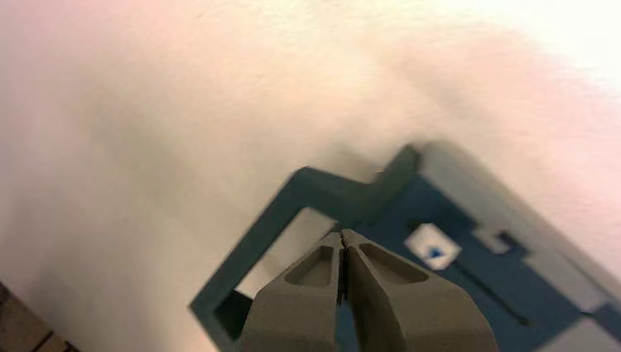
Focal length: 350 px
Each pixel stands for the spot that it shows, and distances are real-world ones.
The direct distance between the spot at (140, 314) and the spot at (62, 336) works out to 11.9 cm.
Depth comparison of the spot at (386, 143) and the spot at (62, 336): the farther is the spot at (62, 336).
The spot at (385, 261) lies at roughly 10.4 cm from the camera.
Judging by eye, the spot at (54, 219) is 35.9 cm from the camera.
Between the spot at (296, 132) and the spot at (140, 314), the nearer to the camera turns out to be the spot at (296, 132).
